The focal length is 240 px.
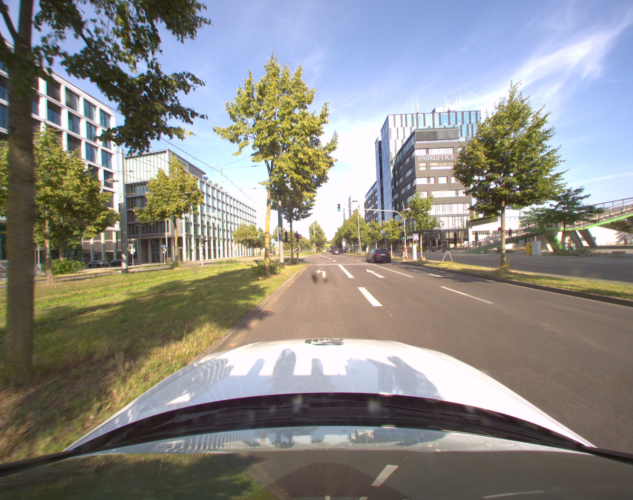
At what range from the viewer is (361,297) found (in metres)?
7.27

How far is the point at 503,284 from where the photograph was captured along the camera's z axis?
9.24 meters

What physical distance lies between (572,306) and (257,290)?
865 cm

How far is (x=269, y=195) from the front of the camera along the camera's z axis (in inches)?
501

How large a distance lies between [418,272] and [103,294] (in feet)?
48.7

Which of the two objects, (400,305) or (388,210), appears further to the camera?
(388,210)

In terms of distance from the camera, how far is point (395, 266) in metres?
19.0

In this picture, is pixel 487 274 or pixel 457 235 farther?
pixel 457 235

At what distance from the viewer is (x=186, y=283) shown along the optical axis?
11002 mm

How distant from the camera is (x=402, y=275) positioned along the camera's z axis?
12.8 metres

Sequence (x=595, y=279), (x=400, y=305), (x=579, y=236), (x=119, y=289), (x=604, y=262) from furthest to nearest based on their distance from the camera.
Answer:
(x=579, y=236) > (x=604, y=262) > (x=595, y=279) > (x=119, y=289) > (x=400, y=305)

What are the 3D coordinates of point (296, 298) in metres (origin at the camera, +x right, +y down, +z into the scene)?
(-0.74, 1.50, 7.15)

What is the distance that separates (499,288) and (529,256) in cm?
2121

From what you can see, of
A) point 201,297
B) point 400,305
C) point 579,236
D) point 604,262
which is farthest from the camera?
point 579,236

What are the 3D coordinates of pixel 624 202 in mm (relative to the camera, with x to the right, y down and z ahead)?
(43703, -6495, 34085)

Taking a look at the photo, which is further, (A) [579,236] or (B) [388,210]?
(A) [579,236]

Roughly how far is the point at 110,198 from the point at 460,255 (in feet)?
121

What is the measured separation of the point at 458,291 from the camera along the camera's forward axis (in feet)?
26.3

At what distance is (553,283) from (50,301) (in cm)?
1658

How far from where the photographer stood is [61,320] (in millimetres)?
5386

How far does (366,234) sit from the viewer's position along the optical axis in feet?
160

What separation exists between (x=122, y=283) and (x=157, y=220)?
41.2ft

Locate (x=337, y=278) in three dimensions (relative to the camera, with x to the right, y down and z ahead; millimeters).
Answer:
(817, 1485, 11853)
